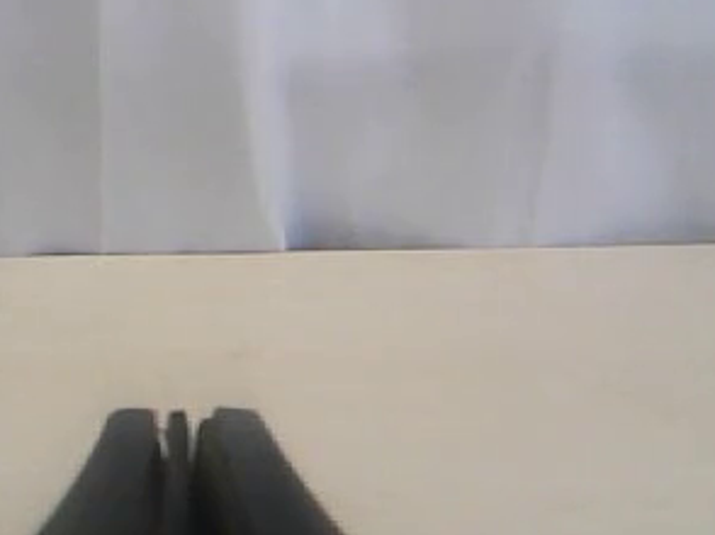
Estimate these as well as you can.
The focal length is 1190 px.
In three-dimensional space, how far apart are the surface at x=650, y=64 and the surface at x=424, y=441?
[A] 44.9 cm
[B] 27.3 cm
B
Under 100 cm from the camera, the surface at x=650, y=64?
[A] Yes
[B] No
A
I want to know how far the surface at x=424, y=441 is from the camera.
[A] 114.4 cm
[B] 77.3 cm
[C] 52.2 cm
[D] 35.3 cm
C
What's the camera depth reading for the surface at x=424, y=426?
[A] 99.3 cm
[B] 185.2 cm
[C] 53.2 cm
[D] 28.5 cm
C
So how far away from us is the surface at x=329, y=251 in this picture?
[A] 438.8 cm
[B] 238.3 cm
[C] 70.3 cm
[D] 129.4 cm
C
Can you tell how far the surface at x=696, y=431 is from the camera?
[A] 53.4 cm
[B] 200.6 cm
[C] 83.0 cm
[D] 129.0 cm
A
Guess how far the surface at x=57, y=285 is from the lens.
[A] 65.4 cm
[B] 42.7 cm
A
